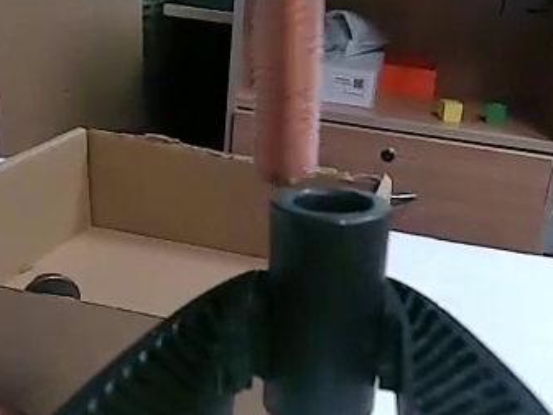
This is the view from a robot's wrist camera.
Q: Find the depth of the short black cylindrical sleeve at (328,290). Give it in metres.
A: 0.12
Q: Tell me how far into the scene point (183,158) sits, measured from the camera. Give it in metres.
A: 0.36
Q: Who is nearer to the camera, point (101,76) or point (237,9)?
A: point (237,9)
